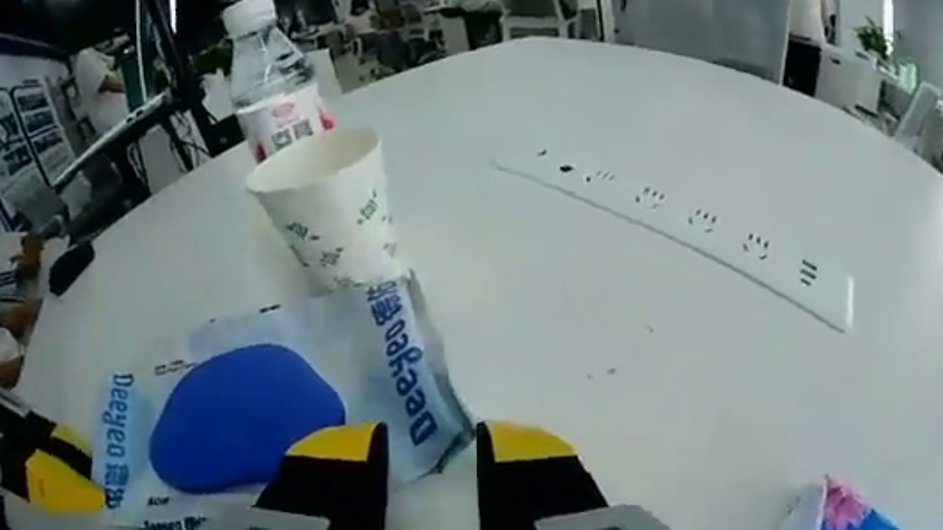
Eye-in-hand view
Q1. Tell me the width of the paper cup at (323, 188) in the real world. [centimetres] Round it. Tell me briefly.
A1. The paper cup at (323, 188): about 6 cm.

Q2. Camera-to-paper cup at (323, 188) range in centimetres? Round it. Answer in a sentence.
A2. It's about 17 cm away.

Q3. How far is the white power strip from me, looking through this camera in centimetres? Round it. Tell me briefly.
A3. Roughly 19 cm.

